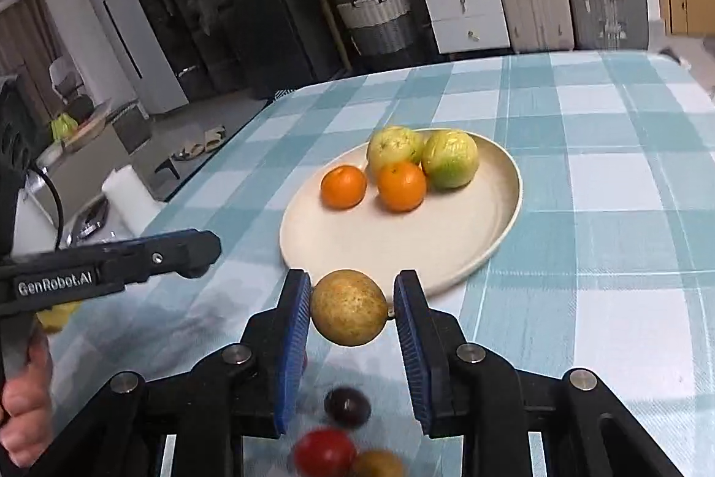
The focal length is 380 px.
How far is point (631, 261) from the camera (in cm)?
19.5
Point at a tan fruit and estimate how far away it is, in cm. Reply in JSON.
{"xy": [349, 307], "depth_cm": 11.2}
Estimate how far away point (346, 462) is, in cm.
15.0
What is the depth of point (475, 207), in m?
0.286
